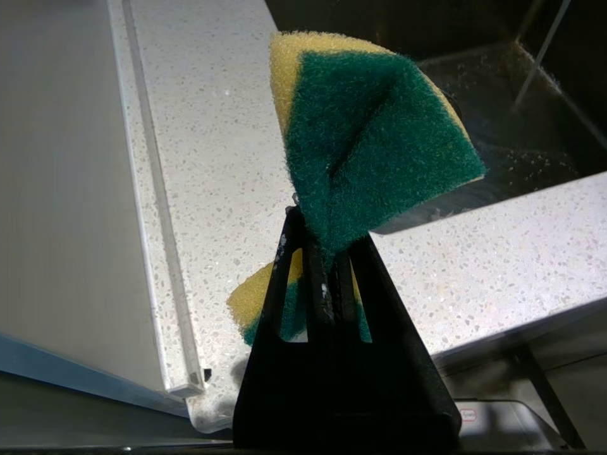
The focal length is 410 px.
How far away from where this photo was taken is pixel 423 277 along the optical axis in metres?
0.328

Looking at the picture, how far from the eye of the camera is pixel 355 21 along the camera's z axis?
645 mm

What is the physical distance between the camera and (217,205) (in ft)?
1.179

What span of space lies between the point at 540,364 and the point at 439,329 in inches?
32.46

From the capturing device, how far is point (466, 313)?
31.3 centimetres

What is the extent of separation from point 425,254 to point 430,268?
1.3cm

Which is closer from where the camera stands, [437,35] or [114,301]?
[114,301]

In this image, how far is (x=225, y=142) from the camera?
1.285 feet

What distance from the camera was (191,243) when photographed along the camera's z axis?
1.120ft

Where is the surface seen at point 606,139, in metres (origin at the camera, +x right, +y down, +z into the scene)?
(0.481, -0.139, 0.668)

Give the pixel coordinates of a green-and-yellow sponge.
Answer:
[374,133]

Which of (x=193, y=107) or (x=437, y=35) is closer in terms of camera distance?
(x=193, y=107)

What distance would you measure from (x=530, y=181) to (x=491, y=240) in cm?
36.9

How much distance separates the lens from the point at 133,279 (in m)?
0.253

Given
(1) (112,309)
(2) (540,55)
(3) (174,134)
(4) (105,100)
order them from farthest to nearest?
(2) (540,55) > (3) (174,134) > (4) (105,100) > (1) (112,309)

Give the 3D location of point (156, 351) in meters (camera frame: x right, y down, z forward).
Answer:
(-0.092, 0.077, 0.249)

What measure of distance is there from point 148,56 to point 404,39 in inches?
17.72

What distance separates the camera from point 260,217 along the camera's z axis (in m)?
0.356
